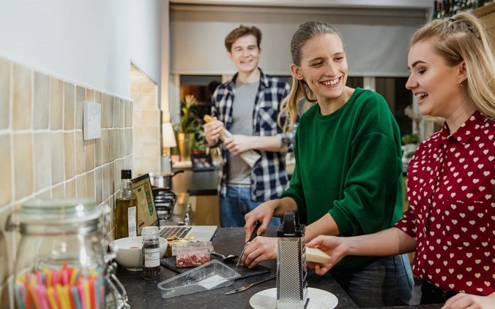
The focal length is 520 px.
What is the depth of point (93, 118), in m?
1.390
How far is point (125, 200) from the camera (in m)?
1.703
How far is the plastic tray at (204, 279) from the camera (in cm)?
136.8
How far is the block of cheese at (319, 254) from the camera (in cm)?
138.3
